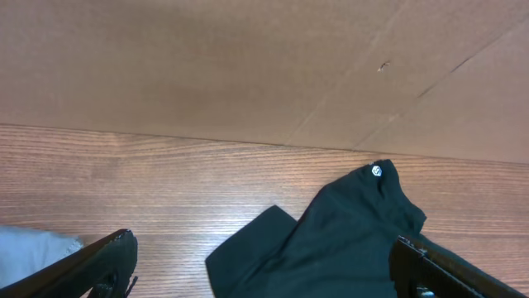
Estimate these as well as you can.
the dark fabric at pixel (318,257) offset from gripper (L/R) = 8.6 centimeters to the right
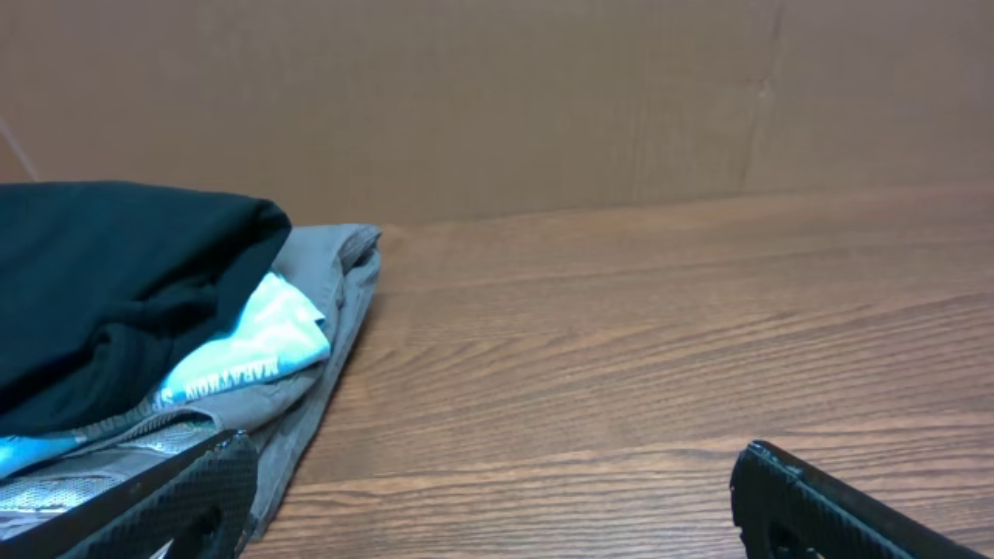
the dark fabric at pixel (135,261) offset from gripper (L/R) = 20.6 centimeters to the left
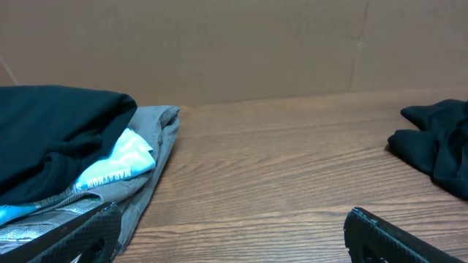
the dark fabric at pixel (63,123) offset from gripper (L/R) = 20.6 centimeters to the left
